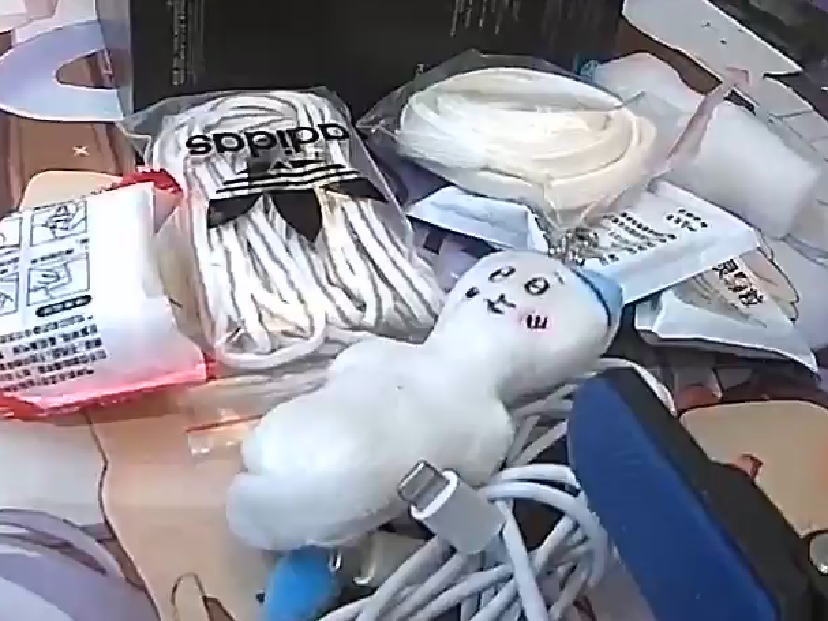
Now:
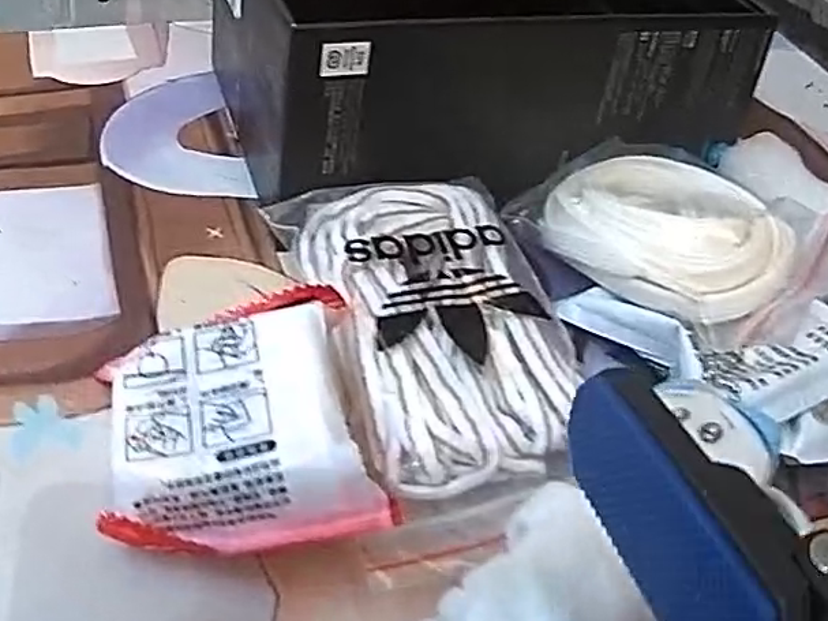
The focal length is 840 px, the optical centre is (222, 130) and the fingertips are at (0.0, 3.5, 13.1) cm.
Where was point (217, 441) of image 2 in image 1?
[38, 299]
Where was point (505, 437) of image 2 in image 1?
[334, 308]
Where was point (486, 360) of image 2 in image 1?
[318, 238]
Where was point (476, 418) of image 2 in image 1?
[304, 289]
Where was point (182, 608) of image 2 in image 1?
[13, 473]
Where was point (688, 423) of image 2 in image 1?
[513, 278]
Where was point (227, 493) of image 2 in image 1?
[45, 347]
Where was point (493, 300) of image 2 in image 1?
[330, 186]
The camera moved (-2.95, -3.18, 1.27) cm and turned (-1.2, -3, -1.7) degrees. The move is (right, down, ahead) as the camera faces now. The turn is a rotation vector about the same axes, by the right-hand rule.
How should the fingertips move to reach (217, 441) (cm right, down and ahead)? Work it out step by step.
Match in image 1: (38, 299)
Lens distortion: small
Corrected for the turn = (38, 299) rotated by (1.2, 3, 1.7) degrees = (80, 274)
Disparity in y = 274 - 441 = -167 px
Pixels from centre = 274 - 130 = 144 px
Depth = (focal length * move down - pixels from centre * move ahead) / disparity = (840 * (-3.18) - 144 * 1.27) / (-167) = (-2671.2 - 182.88) / (-167) = -2854.08 / (-167) = 17.1 cm
Right of the camera: about -0.1 cm
Down from the camera: about 6.6 cm
From the fingertips = (right, down, depth) - fingertips = (-0.1, 6.6, 17.1) - (0.0, 3.5, 13.1) = (-0.1, 3.1, 4.0) cm
Is that point where the fingertips would close? no
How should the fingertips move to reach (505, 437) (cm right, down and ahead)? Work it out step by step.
Match in image 1: (334, 308)
Lens distortion: too large to triangulate
Depth: about 17.0 cm
Right of the camera: about 6.3 cm
Down from the camera: about 6.8 cm
From the fingertips = (right, down, depth) - fingertips = (6.3, 6.8, 17.0) - (0.0, 3.5, 13.1) = (6.3, 3.3, 3.9) cm
Is that point where the fingertips would close? no
